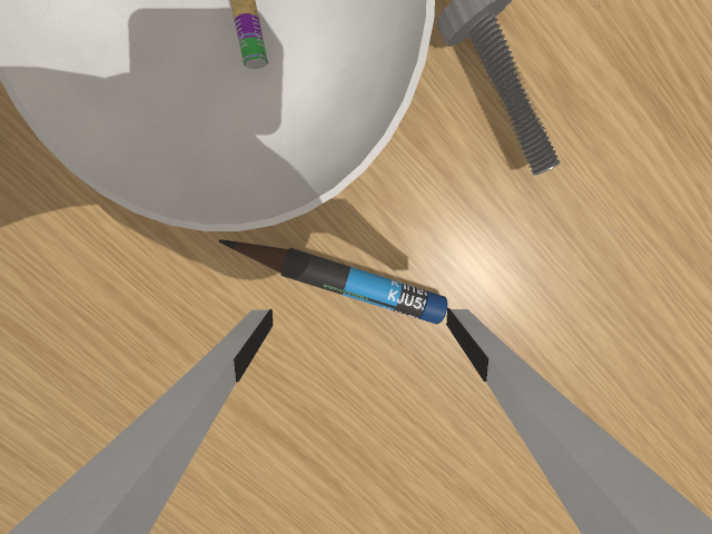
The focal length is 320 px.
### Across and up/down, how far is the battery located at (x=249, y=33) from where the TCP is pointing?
For a straight-on approach to the battery located at (x=249, y=33), shift the end effector 1.8 inches left and 4.4 inches up.

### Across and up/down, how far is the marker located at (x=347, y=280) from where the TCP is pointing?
For a straight-on approach to the marker located at (x=347, y=280), shift the end effector 0.2 inches left and 0.2 inches up.

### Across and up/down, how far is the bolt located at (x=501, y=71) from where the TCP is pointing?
For a straight-on approach to the bolt located at (x=501, y=71), shift the end effector 2.3 inches right and 3.8 inches up.

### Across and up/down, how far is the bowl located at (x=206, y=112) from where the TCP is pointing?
For a straight-on approach to the bowl located at (x=206, y=112), shift the end effector 2.8 inches left and 3.3 inches up.

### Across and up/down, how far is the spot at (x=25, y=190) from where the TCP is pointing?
For a straight-on approach to the spot at (x=25, y=190), shift the end effector 6.7 inches left and 1.9 inches up.

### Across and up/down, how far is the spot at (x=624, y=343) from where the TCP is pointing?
For a straight-on approach to the spot at (x=624, y=343), shift the end effector 5.8 inches right and 1.3 inches down.

